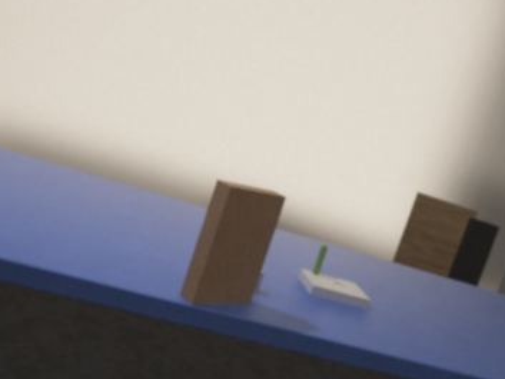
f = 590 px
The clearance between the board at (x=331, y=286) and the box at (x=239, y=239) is 18.6 centimetres.
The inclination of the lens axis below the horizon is 7 deg.
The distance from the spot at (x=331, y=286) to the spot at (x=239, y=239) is 30.7 centimetres.
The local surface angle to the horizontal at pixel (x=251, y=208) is 90 deg.
